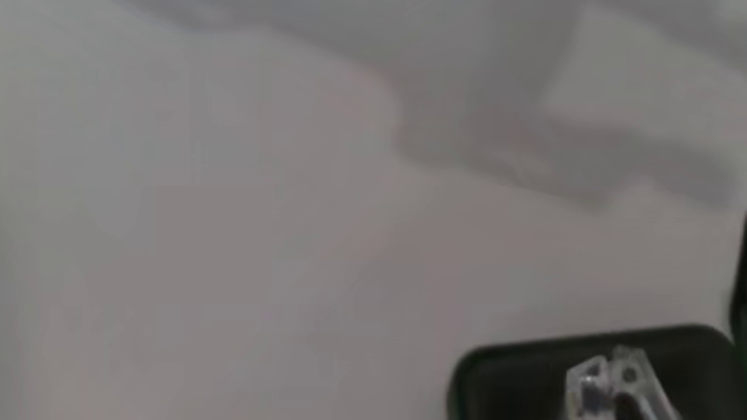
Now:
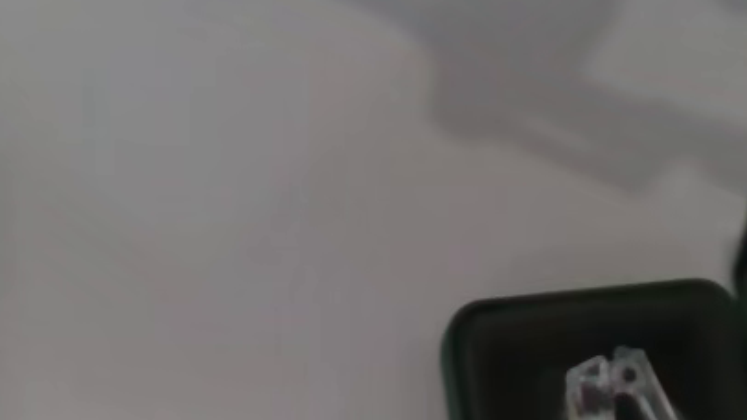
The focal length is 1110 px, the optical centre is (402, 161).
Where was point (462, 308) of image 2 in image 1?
[466, 354]
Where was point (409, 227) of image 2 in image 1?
[417, 285]
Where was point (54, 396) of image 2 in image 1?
out of view
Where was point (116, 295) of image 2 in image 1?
[137, 354]
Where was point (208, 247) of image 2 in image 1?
[225, 307]
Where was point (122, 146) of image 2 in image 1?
[143, 214]
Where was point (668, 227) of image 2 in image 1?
[668, 281]
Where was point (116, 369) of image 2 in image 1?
out of view
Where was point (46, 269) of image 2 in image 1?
[70, 330]
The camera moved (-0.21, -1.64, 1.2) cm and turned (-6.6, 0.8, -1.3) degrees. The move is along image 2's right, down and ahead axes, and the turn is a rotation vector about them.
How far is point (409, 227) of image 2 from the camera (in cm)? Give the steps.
Same point in image 1: (417, 285)
Lens distortion: small
Corrected for the turn = (417, 285) rotated by (6.6, -0.8, 1.3) degrees = (400, 157)
Shift in y = 157 - 227 = -70 px
Pixels from centre = 157 - 161 = -4 px
Depth = (focal length · move down - pixels from centre · move ahead) / shift = (1110 · (-1.64) - (-4) · 1.2) / (-70) = (-1820.4 - (-4.8)) / (-70) = -1815.6 / (-70) = 25.9 cm
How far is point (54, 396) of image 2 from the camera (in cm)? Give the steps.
Same point in image 1: out of view, so can't triangulate
Estimated depth ≈ 23.5 cm
